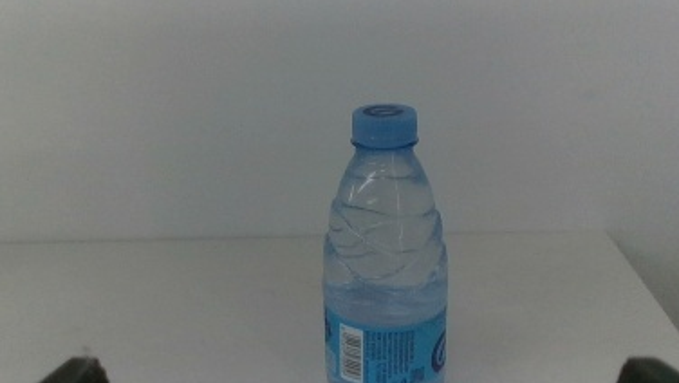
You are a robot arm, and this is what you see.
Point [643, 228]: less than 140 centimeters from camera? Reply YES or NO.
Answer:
YES.
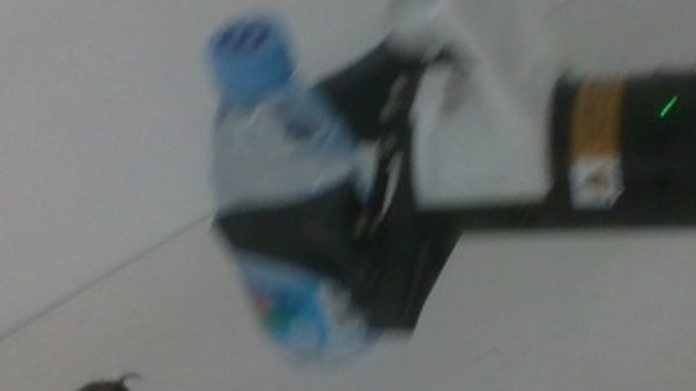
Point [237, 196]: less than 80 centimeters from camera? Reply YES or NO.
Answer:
YES.
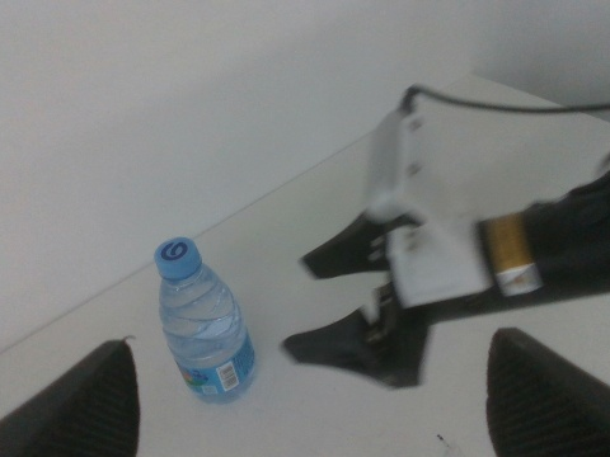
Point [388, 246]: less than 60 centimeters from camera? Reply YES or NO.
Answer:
YES.
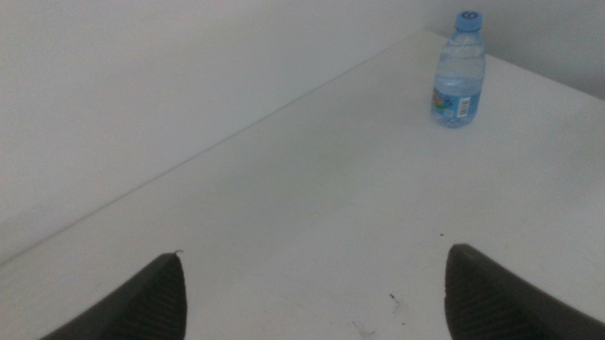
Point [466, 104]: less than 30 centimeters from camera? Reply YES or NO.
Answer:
NO.
